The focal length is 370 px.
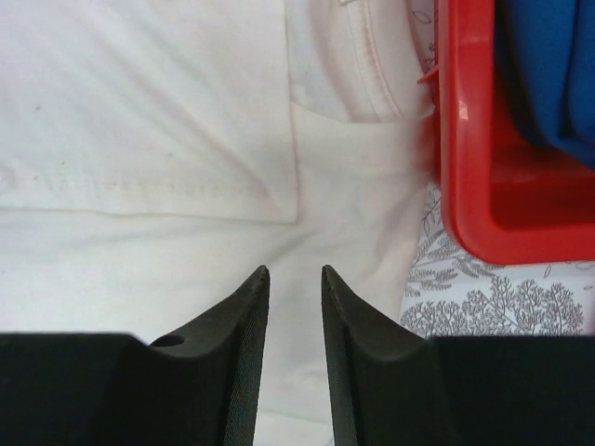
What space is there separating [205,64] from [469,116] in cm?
14.0

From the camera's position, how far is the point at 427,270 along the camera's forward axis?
0.21m

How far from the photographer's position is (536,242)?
0.12m

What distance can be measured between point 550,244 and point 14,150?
0.884 ft

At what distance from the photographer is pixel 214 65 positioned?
194 millimetres

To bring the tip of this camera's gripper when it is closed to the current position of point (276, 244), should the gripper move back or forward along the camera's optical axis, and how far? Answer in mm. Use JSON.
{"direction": "forward", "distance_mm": 64}

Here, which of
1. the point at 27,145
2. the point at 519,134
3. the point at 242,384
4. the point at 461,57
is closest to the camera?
the point at 242,384

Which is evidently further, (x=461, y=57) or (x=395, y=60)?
(x=395, y=60)

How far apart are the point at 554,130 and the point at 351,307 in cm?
11.7

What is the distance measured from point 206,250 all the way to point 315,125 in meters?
0.10

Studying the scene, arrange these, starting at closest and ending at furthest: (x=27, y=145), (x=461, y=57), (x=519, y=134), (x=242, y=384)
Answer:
1. (x=242, y=384)
2. (x=461, y=57)
3. (x=519, y=134)
4. (x=27, y=145)

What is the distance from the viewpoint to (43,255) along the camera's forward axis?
0.731 ft

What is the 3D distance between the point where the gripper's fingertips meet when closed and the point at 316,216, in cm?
6.5

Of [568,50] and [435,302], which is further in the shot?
[435,302]

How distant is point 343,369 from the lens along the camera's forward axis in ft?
0.24

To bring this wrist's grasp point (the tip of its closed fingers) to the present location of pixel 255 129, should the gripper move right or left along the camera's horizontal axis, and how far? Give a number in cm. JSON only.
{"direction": "left", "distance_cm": 2.2}

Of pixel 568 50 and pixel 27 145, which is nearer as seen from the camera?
pixel 568 50

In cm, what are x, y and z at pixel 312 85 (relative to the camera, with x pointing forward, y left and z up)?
(19.3, -0.8, 7.5)

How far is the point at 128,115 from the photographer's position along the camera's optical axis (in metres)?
0.20

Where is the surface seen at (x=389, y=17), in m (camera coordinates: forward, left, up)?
(0.184, -0.046, 0.107)

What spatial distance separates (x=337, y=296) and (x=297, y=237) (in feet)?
0.35

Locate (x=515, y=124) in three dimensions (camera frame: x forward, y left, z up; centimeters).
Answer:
(18.5, -11.2, 5.2)

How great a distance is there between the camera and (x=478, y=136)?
0.391 feet

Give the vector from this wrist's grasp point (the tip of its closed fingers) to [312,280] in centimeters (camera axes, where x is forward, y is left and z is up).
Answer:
(6.7, -1.0, -1.2)

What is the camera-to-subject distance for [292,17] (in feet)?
0.61

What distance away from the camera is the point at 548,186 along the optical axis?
0.19 metres

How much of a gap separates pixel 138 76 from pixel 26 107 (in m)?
0.07
